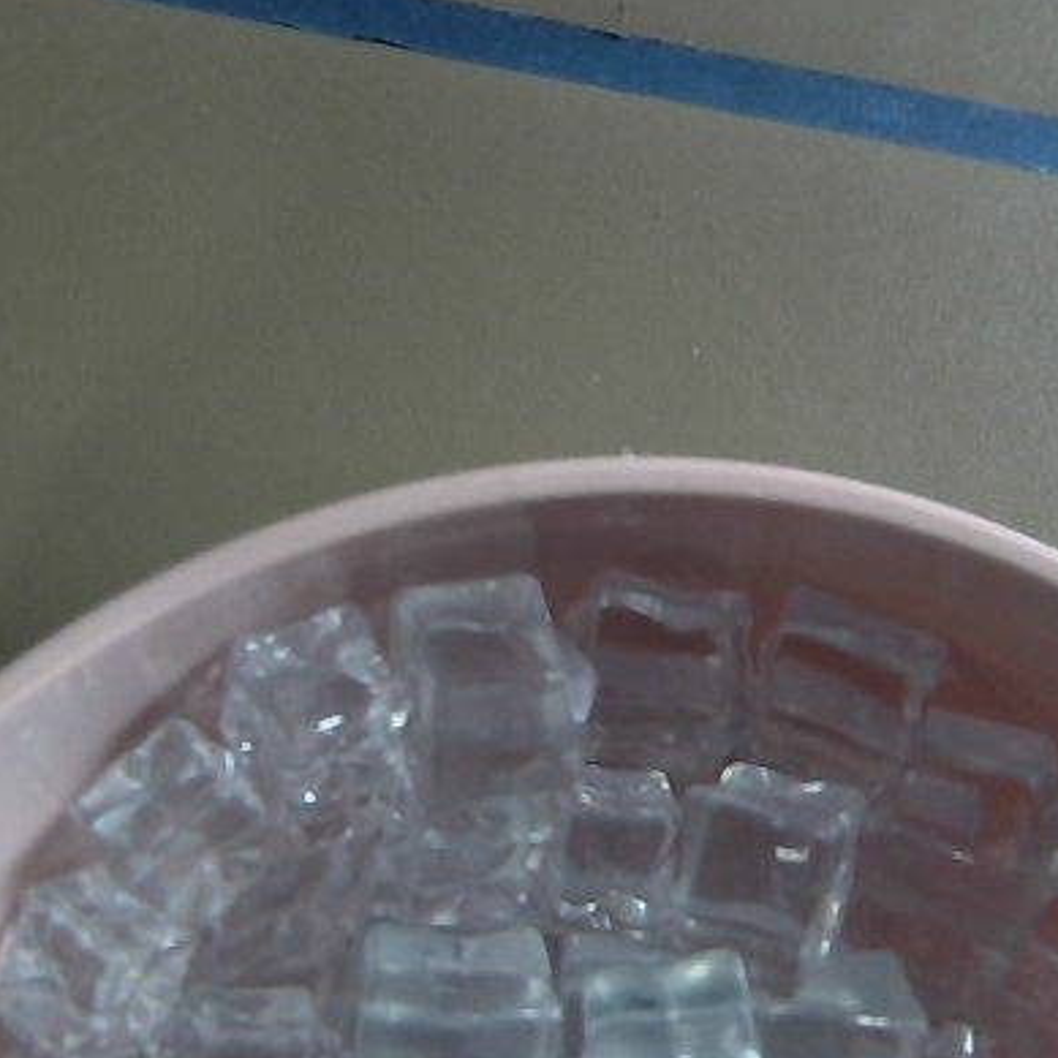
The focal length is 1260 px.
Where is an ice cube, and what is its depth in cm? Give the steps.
Location: (841, 681)
Endpoints: (805, 777), (869, 615)
Span in pixels = √((869 - 805)² + (777 - 615)²) = 174 px
True span ≈ 2.4 cm
Distance from the camera = focal length × true span / span in pixels = 1260 × 2.4 / 174 = 17.4 cm
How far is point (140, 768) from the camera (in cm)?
16.2
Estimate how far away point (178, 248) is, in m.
0.218
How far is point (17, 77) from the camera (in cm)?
21.6
